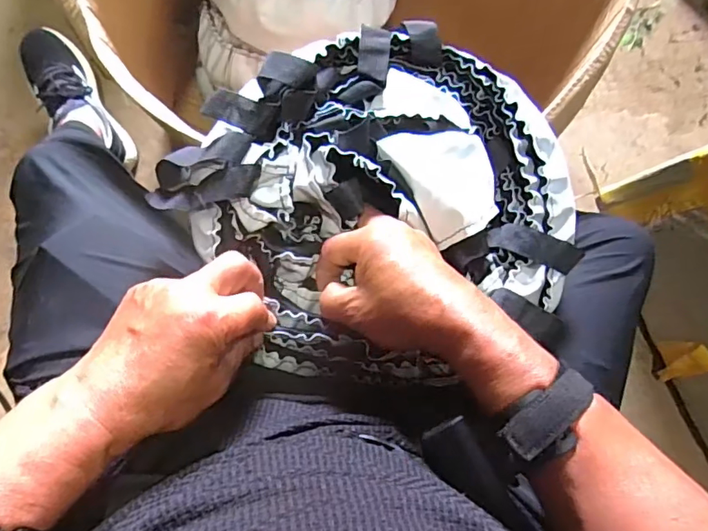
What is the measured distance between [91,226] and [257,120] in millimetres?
178

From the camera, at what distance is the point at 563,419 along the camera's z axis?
0.278 metres

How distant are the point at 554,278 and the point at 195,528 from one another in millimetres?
326

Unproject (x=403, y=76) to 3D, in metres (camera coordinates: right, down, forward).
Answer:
(0.041, -0.159, 0.423)

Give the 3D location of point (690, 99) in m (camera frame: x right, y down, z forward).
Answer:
(0.742, -0.366, 1.109)

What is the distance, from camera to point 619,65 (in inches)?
43.62

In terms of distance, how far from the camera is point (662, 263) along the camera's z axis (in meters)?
0.889

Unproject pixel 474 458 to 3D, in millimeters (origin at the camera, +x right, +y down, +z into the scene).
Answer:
(72, 116, 302)

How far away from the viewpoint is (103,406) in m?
0.270

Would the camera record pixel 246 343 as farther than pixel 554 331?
No

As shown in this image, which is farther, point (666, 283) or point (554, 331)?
point (666, 283)

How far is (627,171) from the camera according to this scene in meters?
1.092

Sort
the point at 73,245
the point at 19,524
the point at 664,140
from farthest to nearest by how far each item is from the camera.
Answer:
the point at 664,140 → the point at 73,245 → the point at 19,524

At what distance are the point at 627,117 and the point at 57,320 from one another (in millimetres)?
1143

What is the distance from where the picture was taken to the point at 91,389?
273mm

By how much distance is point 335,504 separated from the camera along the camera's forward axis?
0.731 feet

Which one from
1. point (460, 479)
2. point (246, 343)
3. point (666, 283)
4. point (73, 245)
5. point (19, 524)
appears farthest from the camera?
point (666, 283)

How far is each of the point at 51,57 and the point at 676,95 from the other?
4.068 ft

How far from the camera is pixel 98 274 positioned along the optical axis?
1.321 ft

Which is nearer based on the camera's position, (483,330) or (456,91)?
(483,330)

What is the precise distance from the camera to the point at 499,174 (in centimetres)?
43.6

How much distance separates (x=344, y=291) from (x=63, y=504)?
0.197m

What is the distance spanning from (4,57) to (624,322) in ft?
3.632
